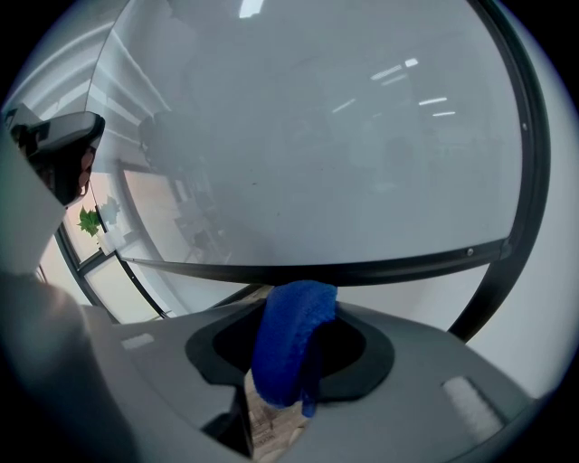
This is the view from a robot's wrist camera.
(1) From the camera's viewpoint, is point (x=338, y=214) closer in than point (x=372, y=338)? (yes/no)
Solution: No
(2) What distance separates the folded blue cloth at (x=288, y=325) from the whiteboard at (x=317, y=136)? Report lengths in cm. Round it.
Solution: 10
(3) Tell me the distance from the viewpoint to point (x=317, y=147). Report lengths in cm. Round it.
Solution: 6
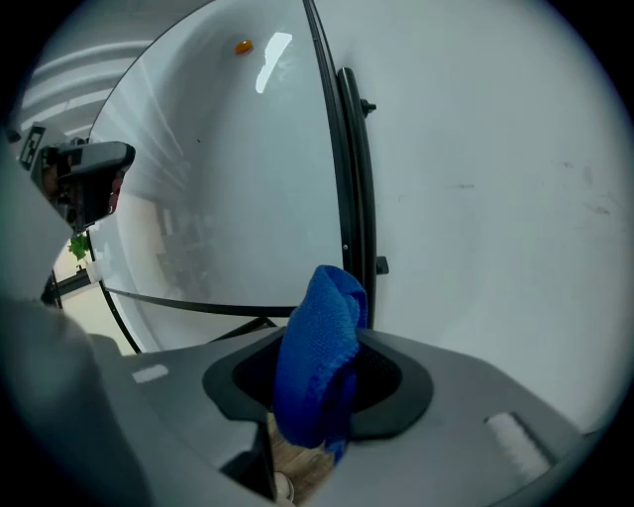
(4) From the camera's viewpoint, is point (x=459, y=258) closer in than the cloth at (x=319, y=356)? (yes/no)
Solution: No
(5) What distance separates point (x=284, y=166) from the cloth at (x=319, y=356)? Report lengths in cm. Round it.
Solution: 19
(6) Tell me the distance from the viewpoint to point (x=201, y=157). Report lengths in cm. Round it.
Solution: 17
